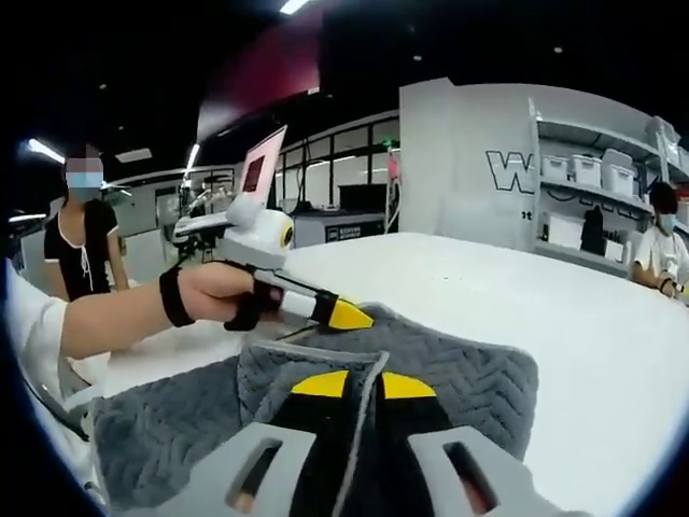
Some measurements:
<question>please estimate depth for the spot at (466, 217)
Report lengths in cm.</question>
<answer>103.7cm.</answer>
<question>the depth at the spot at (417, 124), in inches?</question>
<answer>92.7in.</answer>
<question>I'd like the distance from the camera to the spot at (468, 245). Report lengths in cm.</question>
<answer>87.6cm.</answer>
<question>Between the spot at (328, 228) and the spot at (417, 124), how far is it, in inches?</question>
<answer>68.5in.</answer>
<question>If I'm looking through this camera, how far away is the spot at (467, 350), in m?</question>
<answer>0.183m.</answer>
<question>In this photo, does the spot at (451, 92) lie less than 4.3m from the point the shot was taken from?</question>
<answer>Yes.</answer>
